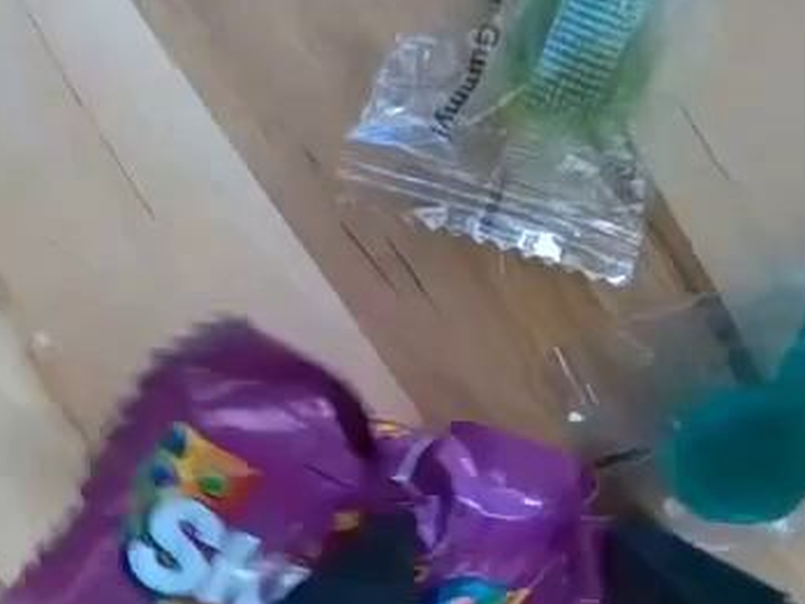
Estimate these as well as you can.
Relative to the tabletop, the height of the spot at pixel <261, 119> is 0 millimetres.
